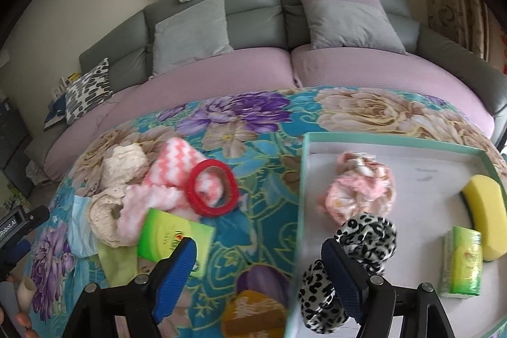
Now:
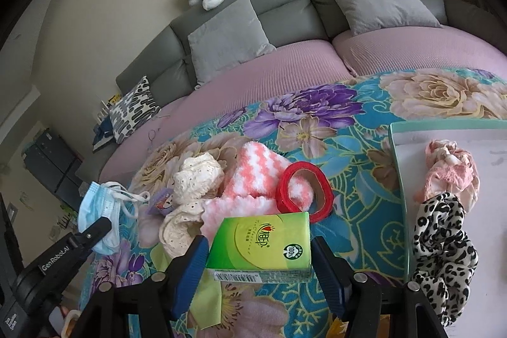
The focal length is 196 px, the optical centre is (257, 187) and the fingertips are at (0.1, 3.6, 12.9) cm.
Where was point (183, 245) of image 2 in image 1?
[106, 226]
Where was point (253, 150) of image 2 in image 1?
[174, 145]
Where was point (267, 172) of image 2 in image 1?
[182, 166]
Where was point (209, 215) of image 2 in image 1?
[128, 200]
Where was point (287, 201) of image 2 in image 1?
[194, 193]
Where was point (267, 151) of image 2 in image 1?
[187, 147]
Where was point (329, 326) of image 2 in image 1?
[227, 313]
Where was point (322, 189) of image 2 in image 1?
[229, 186]
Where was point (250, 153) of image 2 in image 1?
[170, 148]
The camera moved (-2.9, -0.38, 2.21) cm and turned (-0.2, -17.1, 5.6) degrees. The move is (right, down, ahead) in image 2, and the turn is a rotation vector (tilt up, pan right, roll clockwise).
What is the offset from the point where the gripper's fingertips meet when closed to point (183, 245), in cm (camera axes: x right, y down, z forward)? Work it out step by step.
In image 1: (106, 226)
Lens distortion: too large to triangulate
Depth by eye ≈ 17.9 cm
Right of the camera ≈ -7.4 cm
Down from the camera ≈ 5.8 cm
Offset = (right, down, depth) − fingertips = (-7.4, 5.8, 17.9) − (0.1, 3.6, 12.9) = (-7.5, 2.2, 5.0) cm
Is that point where the fingertips would close? no
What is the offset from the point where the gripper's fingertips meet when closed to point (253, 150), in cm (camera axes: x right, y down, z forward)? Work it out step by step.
In image 1: (174, 145)
Lens distortion: too large to triangulate
Depth by eye ≈ 19.4 cm
Right of the camera = (x − centre x) × depth ÷ focal length = (253 − 257) × 19.4 ÷ 196 = -0.4 cm
Down from the camera = (y − centre y) × depth ÷ focal length = (150 − 187) × 19.4 ÷ 196 = -3.7 cm
Offset = (right, down, depth) − fingertips = (-0.4, -3.7, 19.4) − (0.1, 3.6, 12.9) = (-0.5, -7.3, 6.5) cm
Is that point where the fingertips would close? no
